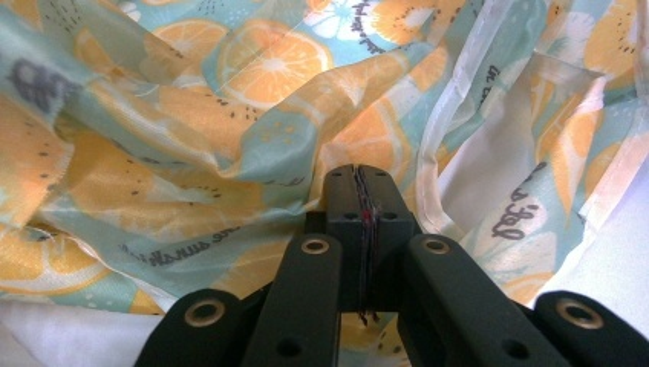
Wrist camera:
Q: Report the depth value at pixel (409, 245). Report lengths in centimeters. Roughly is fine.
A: 7 cm
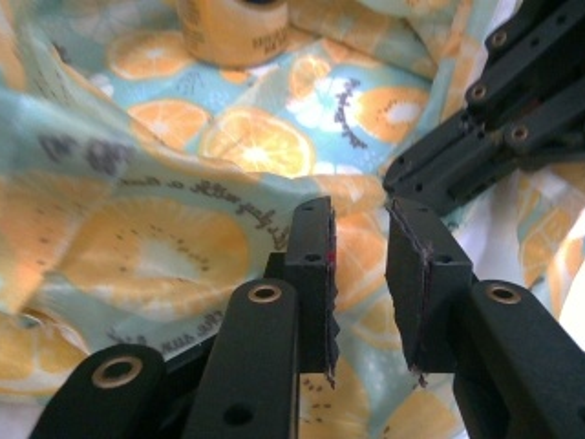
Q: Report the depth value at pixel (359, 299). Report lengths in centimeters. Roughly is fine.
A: 12 cm
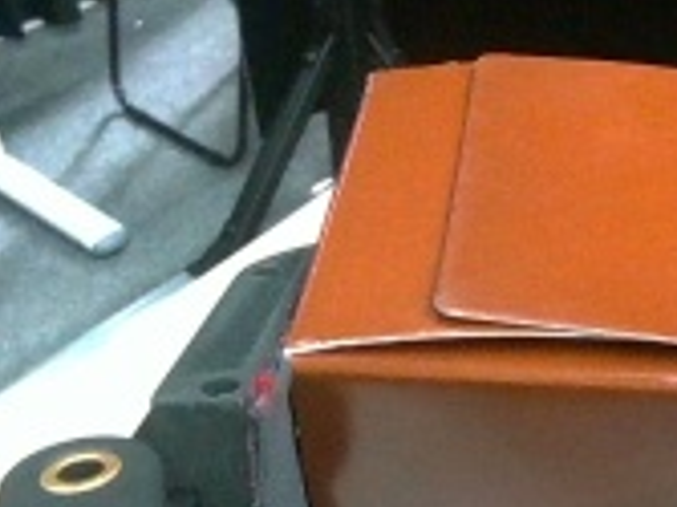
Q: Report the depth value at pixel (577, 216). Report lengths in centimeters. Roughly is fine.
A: 9 cm
